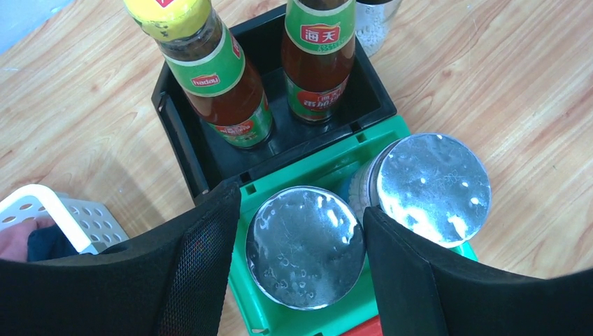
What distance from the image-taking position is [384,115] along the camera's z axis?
0.225 metres

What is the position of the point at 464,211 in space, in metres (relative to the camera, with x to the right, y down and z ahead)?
(0.077, 0.019, 0.141)

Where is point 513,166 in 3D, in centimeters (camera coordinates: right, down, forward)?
(21.2, -0.5, 29.9)

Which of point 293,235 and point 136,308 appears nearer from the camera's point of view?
point 136,308

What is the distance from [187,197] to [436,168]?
0.235 metres

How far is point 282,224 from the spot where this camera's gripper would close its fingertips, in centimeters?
1.3

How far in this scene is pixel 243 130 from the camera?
0.235 m

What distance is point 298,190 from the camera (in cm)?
14.3

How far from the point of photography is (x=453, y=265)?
0.076m

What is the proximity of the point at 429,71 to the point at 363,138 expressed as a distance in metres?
0.149

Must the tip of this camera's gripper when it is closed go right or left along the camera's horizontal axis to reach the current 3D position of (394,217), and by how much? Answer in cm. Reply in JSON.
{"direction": "right", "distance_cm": 4.4}

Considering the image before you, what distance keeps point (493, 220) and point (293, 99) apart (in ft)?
0.738

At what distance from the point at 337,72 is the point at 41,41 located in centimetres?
33.2

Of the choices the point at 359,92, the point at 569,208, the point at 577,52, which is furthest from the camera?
the point at 577,52

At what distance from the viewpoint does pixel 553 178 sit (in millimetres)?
297

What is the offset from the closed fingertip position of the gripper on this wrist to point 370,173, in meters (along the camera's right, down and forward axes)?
(0.036, -0.017, 0.005)

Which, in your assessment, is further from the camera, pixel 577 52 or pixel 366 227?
pixel 577 52

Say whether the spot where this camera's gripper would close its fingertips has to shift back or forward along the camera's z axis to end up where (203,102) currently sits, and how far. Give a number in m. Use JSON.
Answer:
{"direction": "forward", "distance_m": 0.036}

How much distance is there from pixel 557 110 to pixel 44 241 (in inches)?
18.81

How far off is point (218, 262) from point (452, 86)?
0.984ft

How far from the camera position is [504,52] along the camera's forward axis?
317 mm

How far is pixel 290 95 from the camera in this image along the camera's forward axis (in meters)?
0.254

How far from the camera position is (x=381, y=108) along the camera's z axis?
0.226 meters

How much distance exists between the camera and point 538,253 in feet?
0.941

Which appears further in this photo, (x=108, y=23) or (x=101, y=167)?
(x=108, y=23)

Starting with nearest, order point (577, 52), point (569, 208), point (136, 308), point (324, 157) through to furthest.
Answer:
point (136, 308)
point (324, 157)
point (569, 208)
point (577, 52)

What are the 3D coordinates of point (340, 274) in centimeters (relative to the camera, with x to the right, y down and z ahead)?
(1.8, 4.8, 13.9)
